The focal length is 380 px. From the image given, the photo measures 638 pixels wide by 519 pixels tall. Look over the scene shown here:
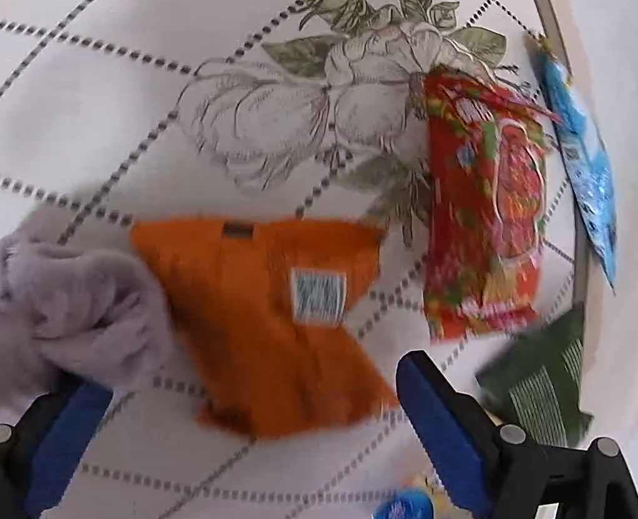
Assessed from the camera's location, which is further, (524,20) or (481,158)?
(524,20)

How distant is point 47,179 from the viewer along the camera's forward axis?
10.2 cm

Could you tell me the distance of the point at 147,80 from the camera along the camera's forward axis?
10.9cm

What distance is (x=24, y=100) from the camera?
0.093 m

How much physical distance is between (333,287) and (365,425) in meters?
0.094

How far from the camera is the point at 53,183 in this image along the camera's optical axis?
10.3 cm

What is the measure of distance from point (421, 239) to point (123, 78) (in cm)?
13.3

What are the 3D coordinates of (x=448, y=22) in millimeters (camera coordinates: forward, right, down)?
(149, 66, -109)

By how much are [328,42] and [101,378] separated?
5.44 inches

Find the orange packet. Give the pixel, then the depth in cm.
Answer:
[267,321], 10.7 cm

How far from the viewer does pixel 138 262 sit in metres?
0.098

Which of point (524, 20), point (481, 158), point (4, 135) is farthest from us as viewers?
point (524, 20)

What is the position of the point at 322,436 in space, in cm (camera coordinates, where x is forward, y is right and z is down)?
(16.6, 0.4, 8.2)

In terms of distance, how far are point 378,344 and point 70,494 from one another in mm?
161

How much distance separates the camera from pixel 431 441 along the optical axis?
9.3 centimetres

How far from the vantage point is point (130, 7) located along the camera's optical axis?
0.328ft

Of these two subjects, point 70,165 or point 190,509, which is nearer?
point 70,165

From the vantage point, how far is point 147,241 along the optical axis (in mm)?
106
